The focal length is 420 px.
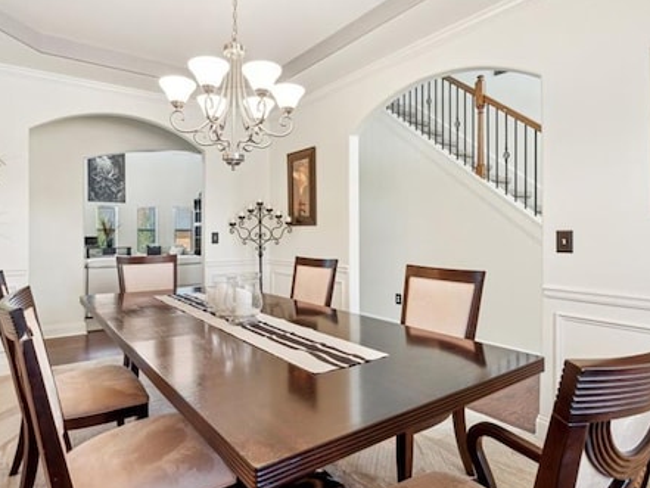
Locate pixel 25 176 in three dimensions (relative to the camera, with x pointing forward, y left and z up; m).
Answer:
(3.47, 2.59, 0.59)

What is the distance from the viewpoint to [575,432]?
2.13 feet

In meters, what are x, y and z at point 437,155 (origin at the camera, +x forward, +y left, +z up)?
(4.33, -1.14, 0.91)

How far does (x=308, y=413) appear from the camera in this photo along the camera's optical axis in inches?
42.2

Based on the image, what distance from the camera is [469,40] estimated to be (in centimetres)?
279

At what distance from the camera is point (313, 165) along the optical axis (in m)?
4.23

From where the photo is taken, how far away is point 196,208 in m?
9.41

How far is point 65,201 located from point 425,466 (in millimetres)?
4702

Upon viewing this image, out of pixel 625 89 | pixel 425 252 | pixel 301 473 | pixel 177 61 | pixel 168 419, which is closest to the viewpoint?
pixel 301 473

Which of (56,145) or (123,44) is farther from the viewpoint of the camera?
(56,145)

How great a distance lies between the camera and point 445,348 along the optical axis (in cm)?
167

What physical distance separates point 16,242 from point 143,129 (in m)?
2.29

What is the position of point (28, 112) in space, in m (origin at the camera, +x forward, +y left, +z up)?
(3.47, 2.58, 1.14)

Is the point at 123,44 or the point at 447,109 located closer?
the point at 123,44

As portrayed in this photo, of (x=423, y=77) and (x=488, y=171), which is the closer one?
(x=423, y=77)

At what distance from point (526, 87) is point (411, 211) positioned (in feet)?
9.62

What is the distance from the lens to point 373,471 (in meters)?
2.15

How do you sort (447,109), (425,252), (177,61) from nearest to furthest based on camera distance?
(177,61)
(425,252)
(447,109)

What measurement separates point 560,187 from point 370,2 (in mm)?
1685

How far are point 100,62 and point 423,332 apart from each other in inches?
132

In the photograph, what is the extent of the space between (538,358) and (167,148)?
4955mm

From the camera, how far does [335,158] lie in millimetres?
3964

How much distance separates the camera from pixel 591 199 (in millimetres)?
2275
